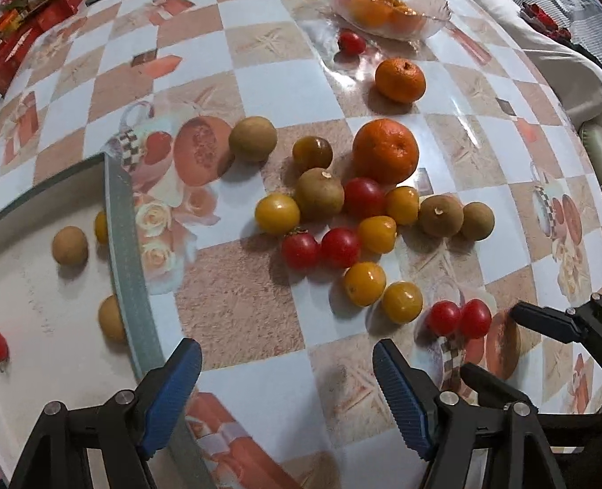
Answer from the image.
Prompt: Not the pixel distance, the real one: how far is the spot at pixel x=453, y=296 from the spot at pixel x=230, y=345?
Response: Estimated: 0.136 m.

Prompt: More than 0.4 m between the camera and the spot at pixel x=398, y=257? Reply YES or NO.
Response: NO

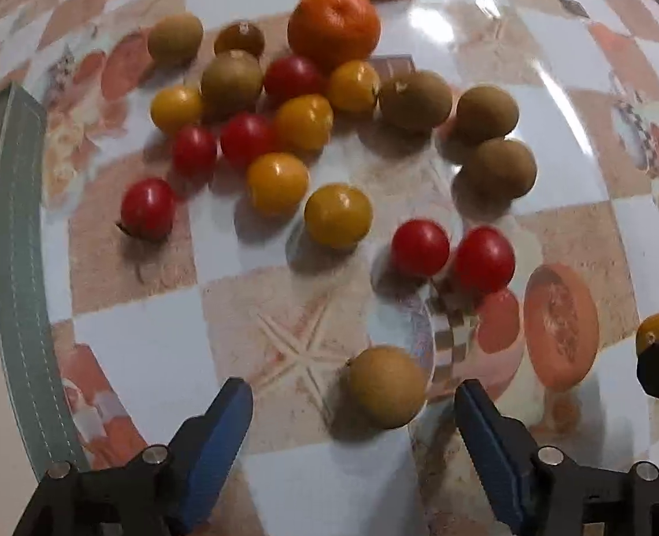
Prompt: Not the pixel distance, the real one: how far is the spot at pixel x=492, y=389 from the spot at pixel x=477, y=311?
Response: Estimated: 0.031 m.

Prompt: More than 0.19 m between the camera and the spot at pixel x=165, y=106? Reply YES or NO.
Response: NO

